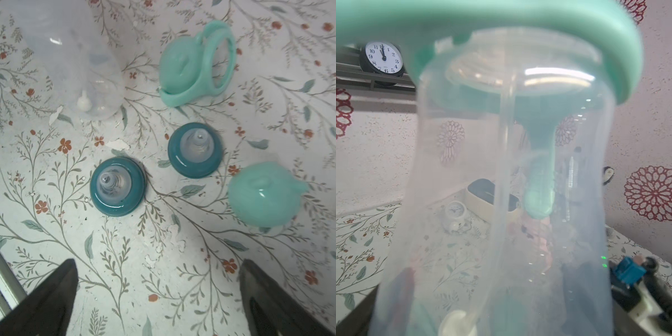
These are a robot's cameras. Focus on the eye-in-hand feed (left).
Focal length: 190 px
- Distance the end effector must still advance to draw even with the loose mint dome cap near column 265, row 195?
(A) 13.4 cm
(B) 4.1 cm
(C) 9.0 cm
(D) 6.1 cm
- (C)
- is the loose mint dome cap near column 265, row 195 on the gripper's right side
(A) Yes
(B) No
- (A)
